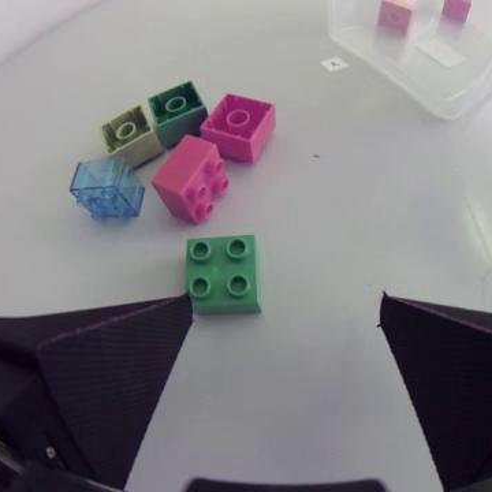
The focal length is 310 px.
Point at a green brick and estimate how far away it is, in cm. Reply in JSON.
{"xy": [224, 271], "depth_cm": 12.8}
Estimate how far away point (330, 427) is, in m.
0.115
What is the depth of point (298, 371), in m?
0.127
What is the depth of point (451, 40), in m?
0.251
